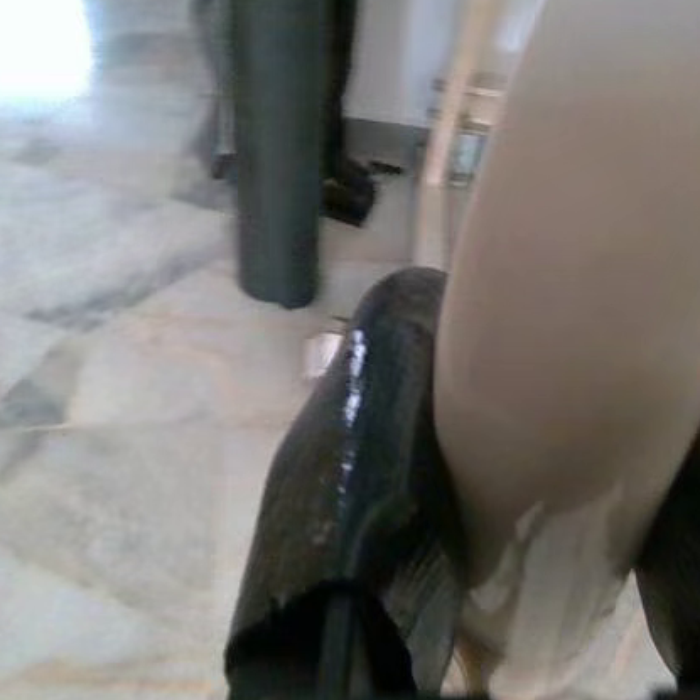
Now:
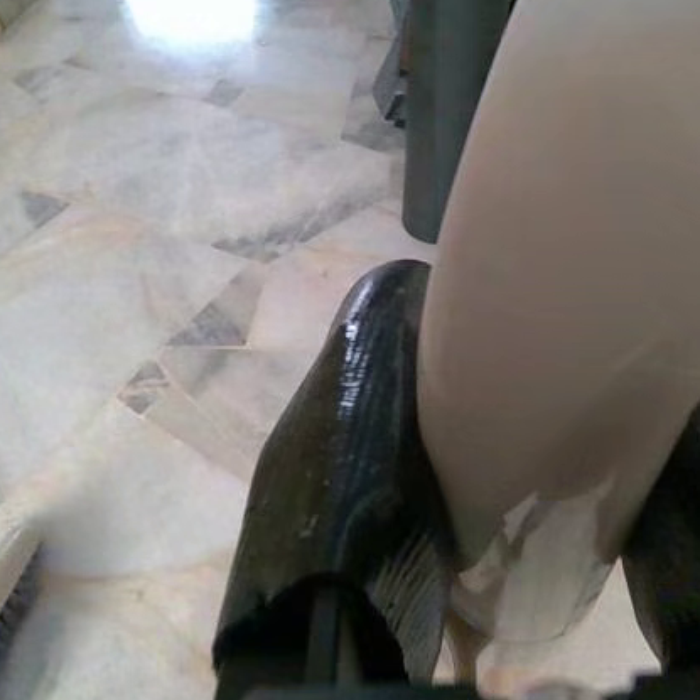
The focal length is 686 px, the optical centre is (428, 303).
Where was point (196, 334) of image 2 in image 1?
[5, 416]
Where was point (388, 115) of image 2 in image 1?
[217, 174]
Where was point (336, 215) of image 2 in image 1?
[166, 277]
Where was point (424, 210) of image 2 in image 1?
[258, 269]
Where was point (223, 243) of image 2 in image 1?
[37, 313]
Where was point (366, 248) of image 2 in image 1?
[201, 311]
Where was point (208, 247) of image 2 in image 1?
[19, 318]
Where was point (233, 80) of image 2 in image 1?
[49, 138]
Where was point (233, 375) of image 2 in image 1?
[49, 457]
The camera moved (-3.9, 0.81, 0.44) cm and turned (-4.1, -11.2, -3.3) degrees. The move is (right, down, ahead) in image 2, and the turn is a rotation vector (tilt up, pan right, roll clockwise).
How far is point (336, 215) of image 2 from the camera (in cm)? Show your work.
In image 1: (166, 277)
Lens distortion: small
With the camera's turn undone = (166, 277) rotated by (4.1, 11.2, 3.3) degrees = (313, 220)
Parallax in x = 313 - 336 = -23 px
Pixels from centre = 313 - 428 = -115 px
Depth = (focal length * move right - pixels from centre * move ahead) / parallax = (686 * (-3.9) - (-115) * 0.44) / (-23) = (-2675.4 - (-50.6)) / (-23) = -2624.8 / (-23) = 114.1 cm
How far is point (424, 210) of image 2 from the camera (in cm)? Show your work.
In image 1: (258, 269)
Lens distortion: small
With the camera's turn undone = (258, 269) rotated by (4.1, 11.2, 3.3) degrees = (398, 215)
Parallax in x = 398 - 424 = -26 px
Pixels from centre = 398 - 428 = -30 px
Depth = (focal length * move right - pixels from centre * move ahead) / parallax = (686 * (-3.9) - (-30) * 0.44) / (-26) = (-2675.4 - (-13.2)) / (-26) = -2662.2 / (-26) = 102.4 cm
